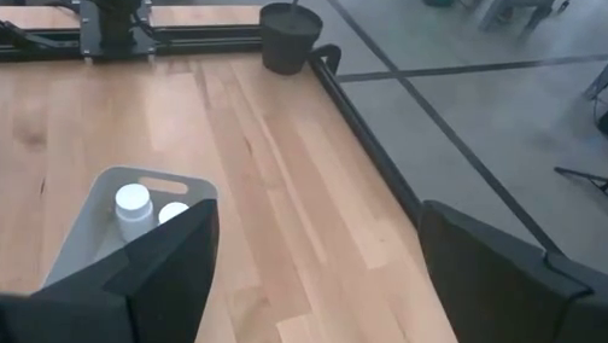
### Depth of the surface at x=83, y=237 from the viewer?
~40.9 cm

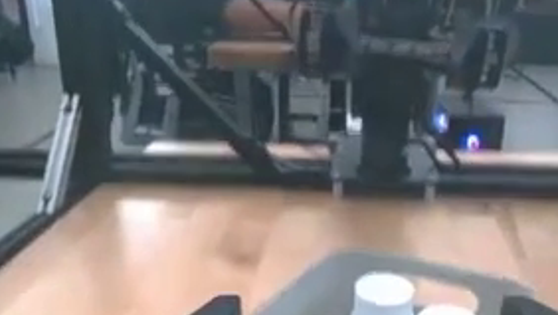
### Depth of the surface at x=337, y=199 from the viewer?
~75.6 cm

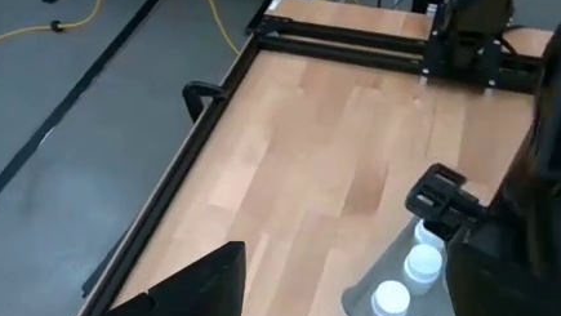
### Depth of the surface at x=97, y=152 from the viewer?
~189.8 cm

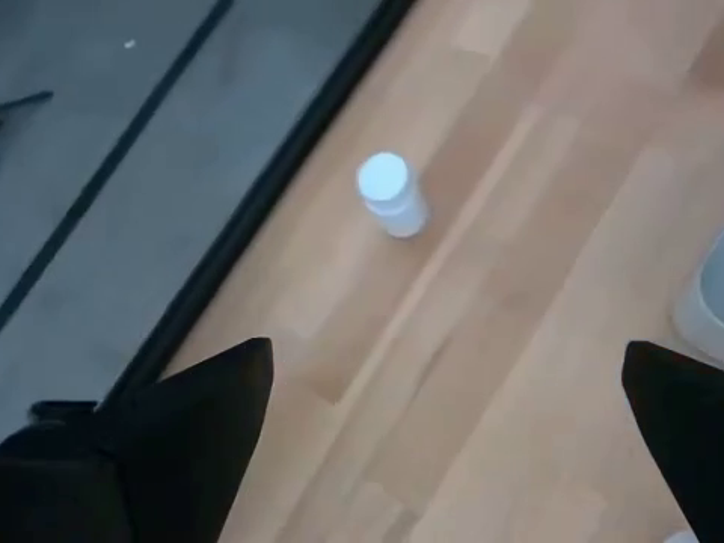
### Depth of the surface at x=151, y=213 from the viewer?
~162.7 cm

